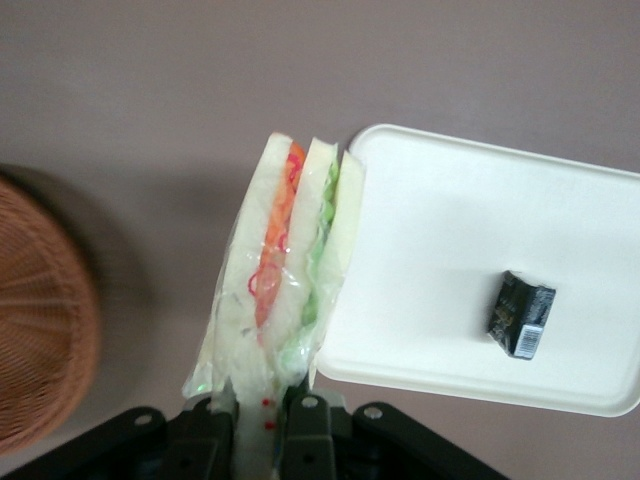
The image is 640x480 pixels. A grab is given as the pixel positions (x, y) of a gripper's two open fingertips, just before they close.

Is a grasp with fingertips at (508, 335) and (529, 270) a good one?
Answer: No

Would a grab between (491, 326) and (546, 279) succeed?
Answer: No

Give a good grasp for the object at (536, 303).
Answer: [[500, 352], [520, 268]]

